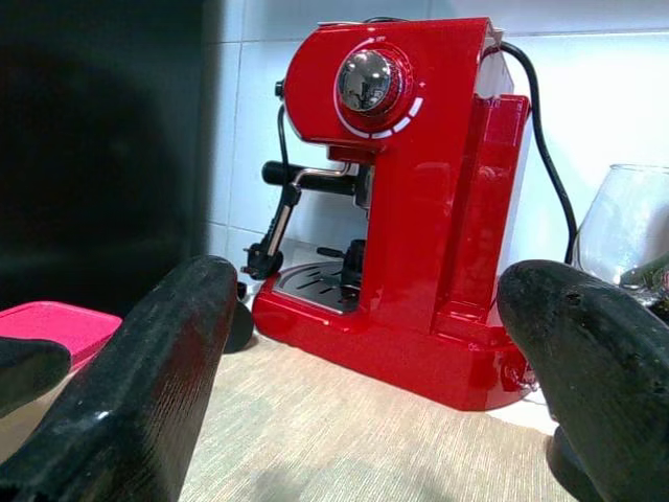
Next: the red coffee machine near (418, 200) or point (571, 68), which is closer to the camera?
The red coffee machine near (418, 200) is nearer the lens.

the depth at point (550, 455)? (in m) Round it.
Estimated at 0.27 m.

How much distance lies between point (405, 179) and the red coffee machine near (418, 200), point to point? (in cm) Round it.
It's about 2 cm.

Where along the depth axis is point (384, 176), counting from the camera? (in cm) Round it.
Its depth is about 33 cm.

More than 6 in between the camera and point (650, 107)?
yes

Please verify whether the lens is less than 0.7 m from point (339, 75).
yes

